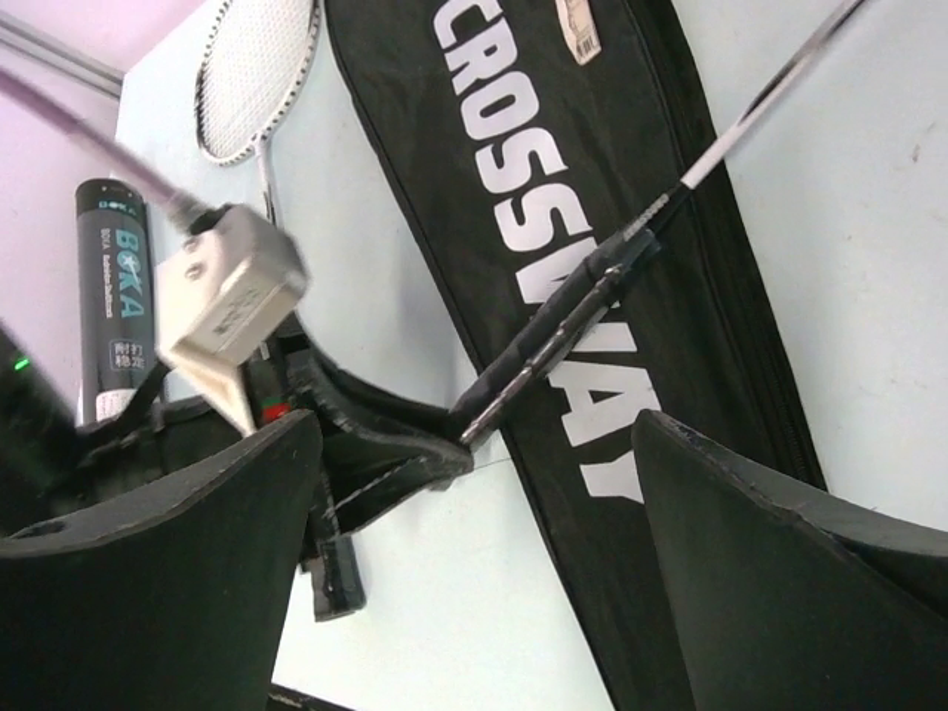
Relative to the hand, does the bag at (x=528, y=125) fall on the left or right?
Answer: Right
Is the bag at (x=528, y=125) still farther away than 10 cm along the line the tool tip is pointing? Reply YES or NO.
Answer: YES
